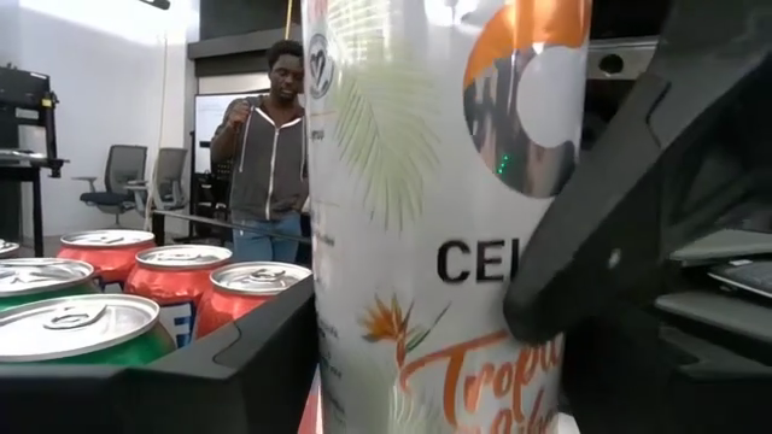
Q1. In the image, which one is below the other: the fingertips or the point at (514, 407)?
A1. The point at (514, 407) appears below the fingertips in the image.

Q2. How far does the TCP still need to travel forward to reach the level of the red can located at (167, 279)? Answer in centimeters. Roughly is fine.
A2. 10 centimeters.

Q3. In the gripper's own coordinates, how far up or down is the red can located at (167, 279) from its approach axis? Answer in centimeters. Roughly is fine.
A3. You'd move 5 centimeters down.

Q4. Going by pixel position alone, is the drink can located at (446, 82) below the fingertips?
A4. No.

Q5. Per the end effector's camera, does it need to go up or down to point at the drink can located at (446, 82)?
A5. The gripper should go up.

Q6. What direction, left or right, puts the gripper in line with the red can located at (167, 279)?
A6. Going by the photo, left.

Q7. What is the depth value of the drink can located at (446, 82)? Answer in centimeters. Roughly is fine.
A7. I'd estimate 6 centimeters.

